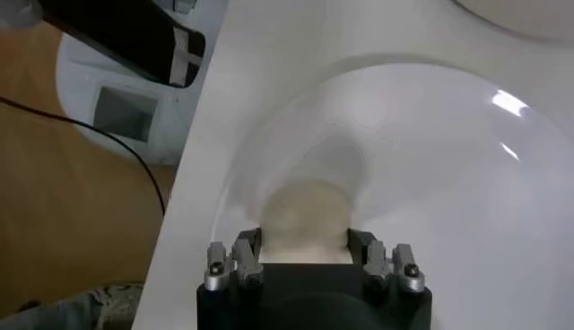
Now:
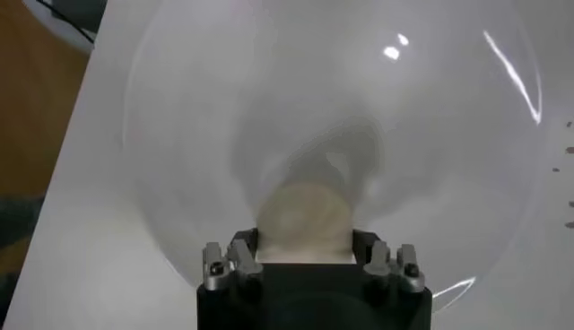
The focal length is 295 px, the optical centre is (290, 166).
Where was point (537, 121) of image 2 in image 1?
out of view
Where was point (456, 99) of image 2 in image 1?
[519, 210]
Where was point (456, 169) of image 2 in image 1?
[536, 280]
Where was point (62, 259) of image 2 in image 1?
out of view
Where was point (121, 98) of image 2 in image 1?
[197, 240]
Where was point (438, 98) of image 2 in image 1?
[500, 210]
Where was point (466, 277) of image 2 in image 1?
out of view
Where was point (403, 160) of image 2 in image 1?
[478, 276]
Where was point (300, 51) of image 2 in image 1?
[362, 181]
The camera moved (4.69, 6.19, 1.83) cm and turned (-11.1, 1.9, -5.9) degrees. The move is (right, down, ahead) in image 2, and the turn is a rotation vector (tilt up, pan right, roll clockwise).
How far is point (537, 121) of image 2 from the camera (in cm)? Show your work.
Same point in image 1: out of view, so can't triangulate
Estimated depth ≈ 24.5 cm
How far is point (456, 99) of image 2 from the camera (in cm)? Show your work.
Same point in image 1: (519, 210)
Lens distortion: small
Corrected for the turn = (519, 210) rotated by (11.1, -1.9, 5.9) degrees = (497, 174)
Parallax in y = 174 - 99 = 75 px
Pixels from centre = 174 - 166 = 8 px
Depth = (focal length · move down - pixels from centre · move ahead) / parallax = (295 · 6.19 - 8 · 1.83) / 75 = (1826.05 - 14.64) / 75 = 1811.41 / 75 = 24.2 cm
